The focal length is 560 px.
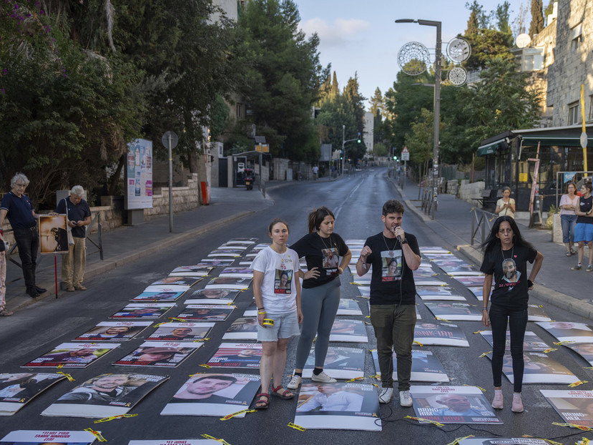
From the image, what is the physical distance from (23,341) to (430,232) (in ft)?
46.2

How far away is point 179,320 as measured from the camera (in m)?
7.81

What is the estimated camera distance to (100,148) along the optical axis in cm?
1574

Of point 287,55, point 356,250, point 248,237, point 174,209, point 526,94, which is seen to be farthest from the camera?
point 287,55

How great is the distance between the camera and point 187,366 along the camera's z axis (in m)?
5.90

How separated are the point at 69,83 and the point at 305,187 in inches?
1386

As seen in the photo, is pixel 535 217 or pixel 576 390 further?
pixel 535 217

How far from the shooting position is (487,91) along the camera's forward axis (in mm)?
30022

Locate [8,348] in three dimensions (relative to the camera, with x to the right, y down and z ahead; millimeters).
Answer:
(-3317, 1449, 6747)

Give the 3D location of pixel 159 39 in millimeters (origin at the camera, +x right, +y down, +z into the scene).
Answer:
(-4871, -6540, 20575)

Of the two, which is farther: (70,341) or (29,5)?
(29,5)

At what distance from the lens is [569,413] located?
460 centimetres

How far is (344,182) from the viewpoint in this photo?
5780 centimetres

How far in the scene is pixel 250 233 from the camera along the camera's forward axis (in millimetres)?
17973

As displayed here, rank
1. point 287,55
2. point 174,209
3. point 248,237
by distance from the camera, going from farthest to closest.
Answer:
point 287,55 > point 174,209 > point 248,237

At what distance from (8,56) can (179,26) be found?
8.39m

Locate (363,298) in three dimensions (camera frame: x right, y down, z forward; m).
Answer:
(1.11, 1.25, 9.23)

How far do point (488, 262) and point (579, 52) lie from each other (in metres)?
26.4

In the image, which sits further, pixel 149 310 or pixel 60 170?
pixel 60 170

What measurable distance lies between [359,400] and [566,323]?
4098 millimetres

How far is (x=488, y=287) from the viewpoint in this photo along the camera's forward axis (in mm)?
5001

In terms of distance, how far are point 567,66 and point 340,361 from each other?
2799cm

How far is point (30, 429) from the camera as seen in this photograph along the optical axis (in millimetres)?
4440
